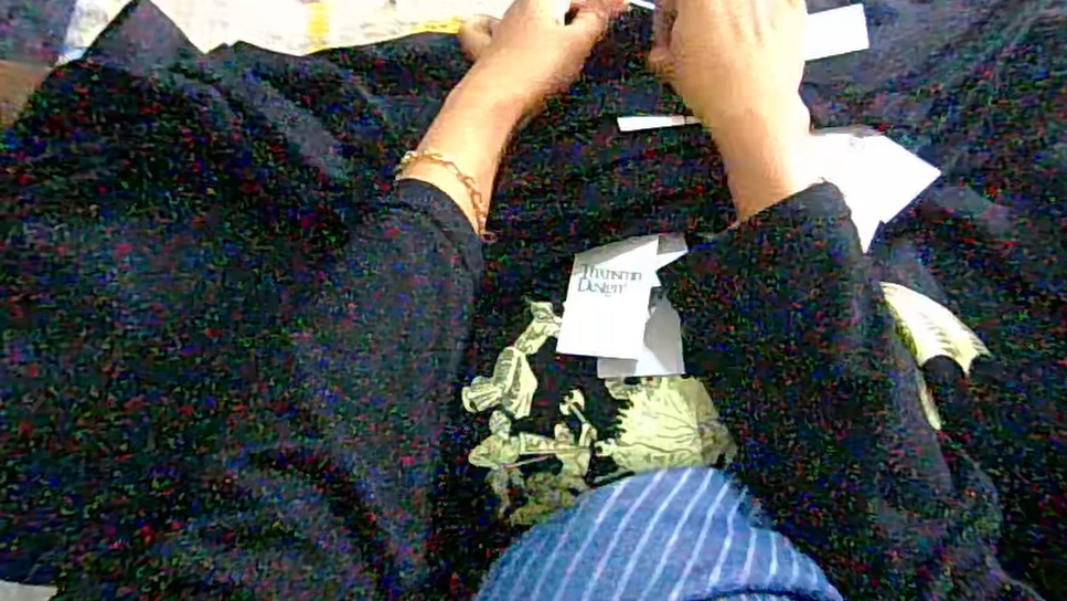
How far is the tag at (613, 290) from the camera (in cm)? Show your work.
Endpoints: (626, 240), (603, 358)
Physical span ≈ 6.4 cm
Apparent span = sqrt((626 - 603)^2 + (358 - 240)^2) = 120 px
Focal length ≈ 750 px
Distance = focal length * physical span / apparent span = 750 * 6.4 / 120 = 40.0 cm
